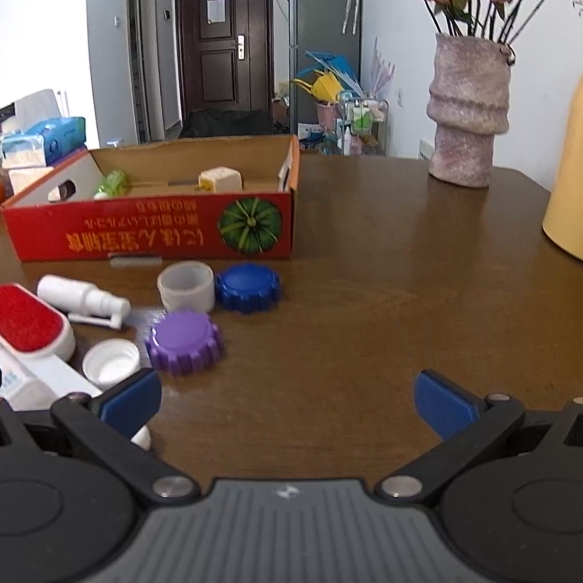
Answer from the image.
Q1. Is the upturned white cap @ [111, 363] positioned on the right or on the left of the blue cap @ [248, 287], as seen in the image?
A1. left

Q2. Looking at the gripper camera image, is the blue cap @ [248, 287] wider than 8.5 centimeters? Reply YES or NO.
A2. NO

Q3. Along the camera's axes, how far is it from the upturned white cap @ [111, 363] to the purple cap @ [184, 342] in each of left/right, up/down and forward/back? [cm] Roughly is fine. Count left and up and forward as positive.
A3. [-5, +1, +2]

